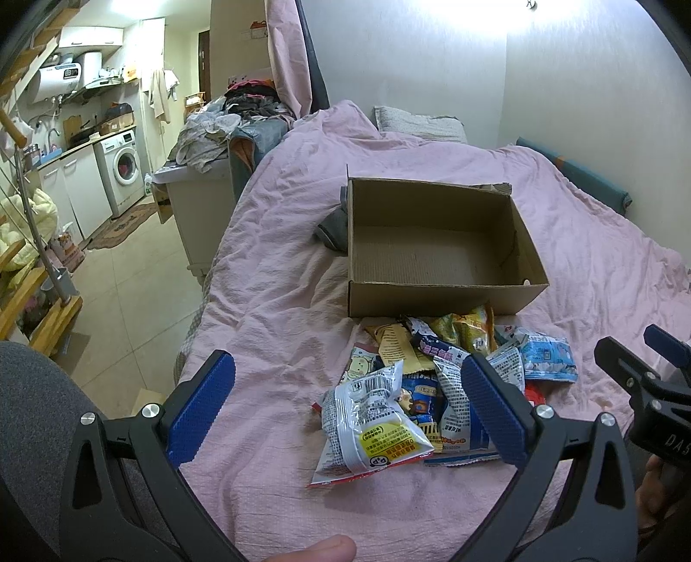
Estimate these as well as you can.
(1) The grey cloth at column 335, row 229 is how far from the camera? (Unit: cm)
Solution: 48.7
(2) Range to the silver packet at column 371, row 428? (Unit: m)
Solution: 0.168
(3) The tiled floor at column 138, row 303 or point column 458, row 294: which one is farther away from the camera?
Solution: tiled floor at column 138, row 303
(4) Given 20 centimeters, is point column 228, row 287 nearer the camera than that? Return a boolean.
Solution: false
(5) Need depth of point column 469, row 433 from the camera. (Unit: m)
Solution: 0.184
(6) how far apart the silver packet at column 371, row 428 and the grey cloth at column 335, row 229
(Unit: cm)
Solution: 37.6
